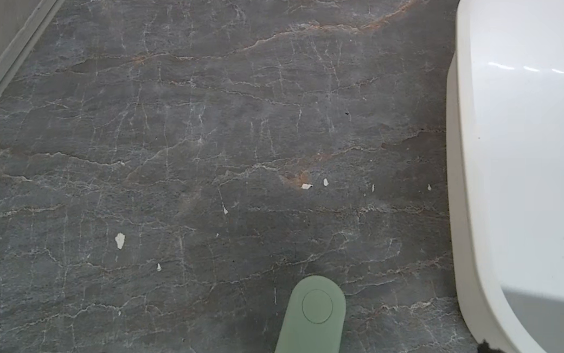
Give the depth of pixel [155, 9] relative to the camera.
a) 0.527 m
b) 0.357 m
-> b
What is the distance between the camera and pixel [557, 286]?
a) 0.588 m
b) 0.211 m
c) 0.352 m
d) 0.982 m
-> b
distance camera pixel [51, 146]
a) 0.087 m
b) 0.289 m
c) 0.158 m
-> b
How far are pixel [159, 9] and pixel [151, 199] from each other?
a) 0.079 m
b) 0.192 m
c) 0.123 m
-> b
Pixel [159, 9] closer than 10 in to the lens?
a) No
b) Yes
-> a
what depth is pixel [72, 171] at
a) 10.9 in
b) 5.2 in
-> a
